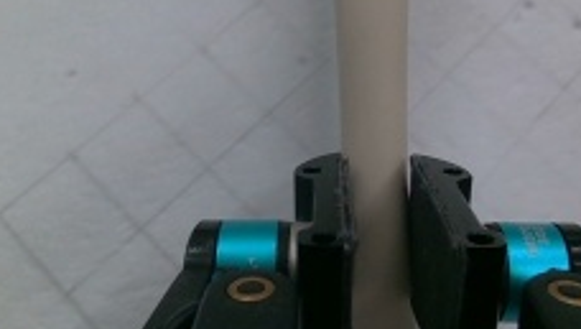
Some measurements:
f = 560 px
Input: Is the spot at pixel (192, 85) nearer the camera than the spot at pixel (386, 44) is?
Output: No
Input: Tell me by how much the spot at pixel (546, 205) is farther from the camera than the spot at pixel (475, 225).
Output: The spot at pixel (546, 205) is 53 millimeters farther back.
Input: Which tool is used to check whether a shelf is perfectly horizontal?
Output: A spirit level is used to check that a shelf is horizontal.
Input: Give the depth of the spot at (370, 77) relative to the camera.
Output: About 95 millimeters from the camera.
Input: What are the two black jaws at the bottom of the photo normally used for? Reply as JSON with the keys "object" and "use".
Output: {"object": "black jaws", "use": "gripping and holding things"}
Input: What's the camera's distance to the gridded mat at (16, 62)?
Output: It's about 139 millimeters away.
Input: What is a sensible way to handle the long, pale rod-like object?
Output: Grip its sides evenly and gently
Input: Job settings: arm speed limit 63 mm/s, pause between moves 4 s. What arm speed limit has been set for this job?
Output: The arm speed limit is set to 63 mm/s.
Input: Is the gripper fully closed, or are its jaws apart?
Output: Jaws apart, with a pale rod-like object between them
